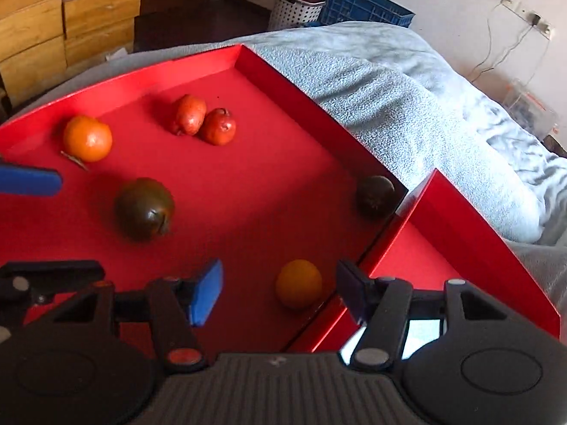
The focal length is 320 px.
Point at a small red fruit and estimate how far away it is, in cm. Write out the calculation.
Location: (217, 130)
Opposite edges: (212, 144), (226, 109)
Size in pixels = sqrt((226 - 212)**2 + (144 - 109)**2) = 38 px
Physical size ~ 3.2 cm
Depth = focal length * physical size / size in pixels = 320 * 3.2 / 38 = 26.9 cm
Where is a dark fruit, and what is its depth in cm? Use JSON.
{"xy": [143, 206], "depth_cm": 18.6}
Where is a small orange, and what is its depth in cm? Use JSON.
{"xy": [86, 136], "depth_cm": 19.6}
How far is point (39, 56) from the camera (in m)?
0.998
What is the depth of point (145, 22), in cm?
173.4
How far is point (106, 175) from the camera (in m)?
0.218
